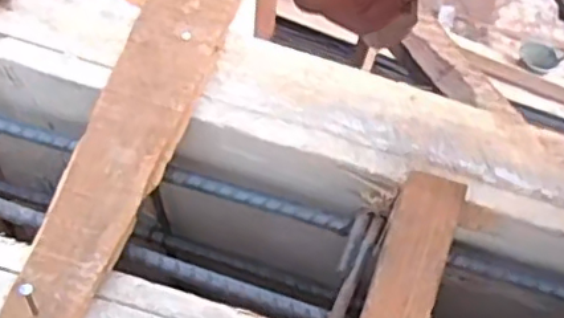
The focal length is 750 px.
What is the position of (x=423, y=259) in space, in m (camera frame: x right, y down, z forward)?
(0.075, 0.053, 0.400)

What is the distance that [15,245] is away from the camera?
0.40m

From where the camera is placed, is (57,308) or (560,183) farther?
(560,183)

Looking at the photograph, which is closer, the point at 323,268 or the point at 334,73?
the point at 334,73

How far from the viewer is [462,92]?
0.92 m

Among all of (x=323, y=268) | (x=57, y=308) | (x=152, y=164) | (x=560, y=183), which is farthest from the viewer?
(x=323, y=268)

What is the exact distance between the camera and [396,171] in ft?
1.47

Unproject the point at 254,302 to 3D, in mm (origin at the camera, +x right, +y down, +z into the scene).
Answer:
(-16, 84, 433)

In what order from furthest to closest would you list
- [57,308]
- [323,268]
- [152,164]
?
[323,268]
[152,164]
[57,308]

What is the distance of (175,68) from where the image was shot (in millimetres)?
451

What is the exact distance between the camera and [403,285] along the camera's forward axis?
1.294 feet

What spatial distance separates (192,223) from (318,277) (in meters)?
0.10

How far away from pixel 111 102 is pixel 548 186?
0.26m

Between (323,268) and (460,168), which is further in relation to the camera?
(323,268)

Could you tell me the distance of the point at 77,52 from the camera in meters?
0.47

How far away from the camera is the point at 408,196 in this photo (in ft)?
1.37

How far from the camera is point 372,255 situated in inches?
17.33

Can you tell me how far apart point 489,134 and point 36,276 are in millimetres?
281

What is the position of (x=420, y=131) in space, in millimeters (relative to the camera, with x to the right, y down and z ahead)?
(84, -16, 462)

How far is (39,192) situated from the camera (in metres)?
0.57

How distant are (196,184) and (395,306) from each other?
0.489 feet

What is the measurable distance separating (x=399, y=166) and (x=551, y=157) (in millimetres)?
98

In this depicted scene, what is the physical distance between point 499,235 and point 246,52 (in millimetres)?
192
